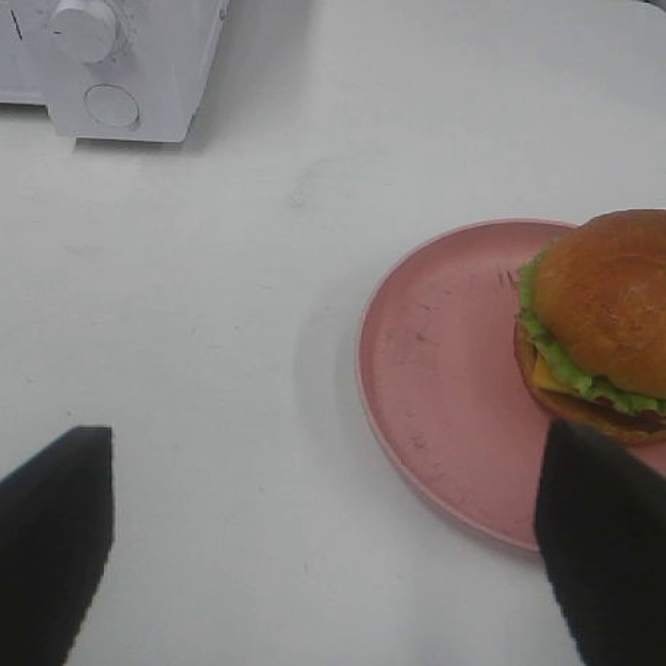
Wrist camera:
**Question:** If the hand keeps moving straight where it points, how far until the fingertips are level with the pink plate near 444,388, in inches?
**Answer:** 9.9 inches.

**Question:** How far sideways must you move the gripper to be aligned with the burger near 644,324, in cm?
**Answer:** Roughly 14.7 centimeters to the right for the burger near 644,324.

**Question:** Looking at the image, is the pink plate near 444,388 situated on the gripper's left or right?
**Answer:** Right.

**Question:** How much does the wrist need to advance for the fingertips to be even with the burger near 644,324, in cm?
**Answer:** Close to 19.8 centimeters.

